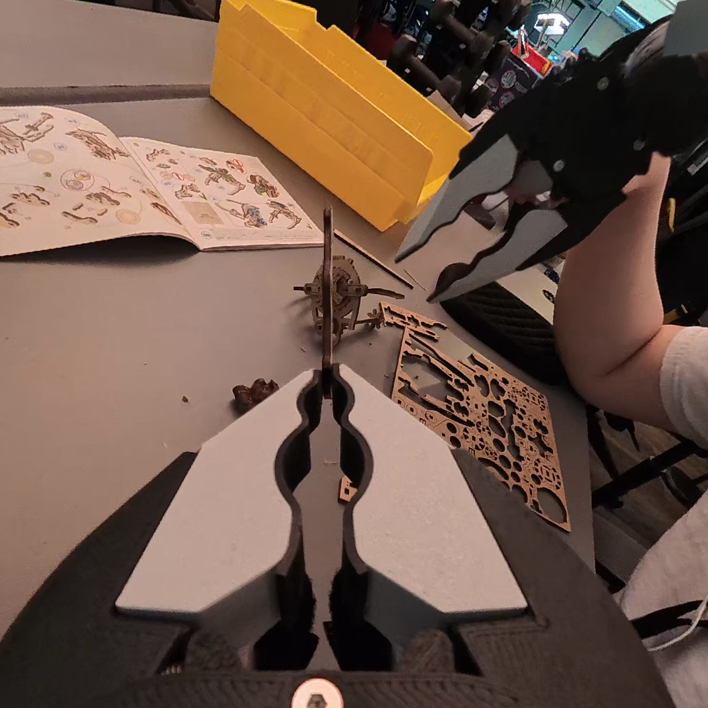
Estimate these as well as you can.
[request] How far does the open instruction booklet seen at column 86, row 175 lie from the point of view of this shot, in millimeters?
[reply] 308
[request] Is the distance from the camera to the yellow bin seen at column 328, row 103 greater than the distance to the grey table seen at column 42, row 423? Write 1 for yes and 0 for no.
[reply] 1
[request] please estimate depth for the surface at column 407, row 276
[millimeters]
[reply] 500
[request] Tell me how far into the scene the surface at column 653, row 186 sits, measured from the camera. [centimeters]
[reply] 38.3
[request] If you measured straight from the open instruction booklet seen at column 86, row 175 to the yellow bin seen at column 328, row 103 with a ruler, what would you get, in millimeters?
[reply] 280
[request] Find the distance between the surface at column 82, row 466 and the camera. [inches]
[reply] 7.4
